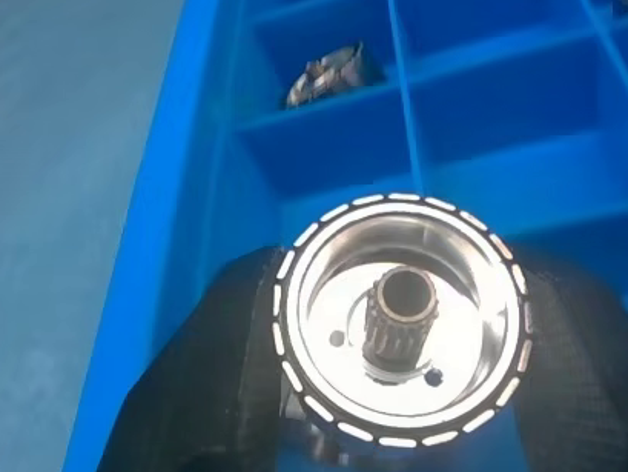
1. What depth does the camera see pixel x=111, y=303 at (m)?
0.127
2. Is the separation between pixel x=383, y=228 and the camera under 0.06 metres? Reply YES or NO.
NO.
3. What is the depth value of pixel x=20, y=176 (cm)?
28.9
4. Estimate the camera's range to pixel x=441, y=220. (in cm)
9.6
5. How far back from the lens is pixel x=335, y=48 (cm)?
21.5
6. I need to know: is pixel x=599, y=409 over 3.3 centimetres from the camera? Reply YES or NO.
YES.
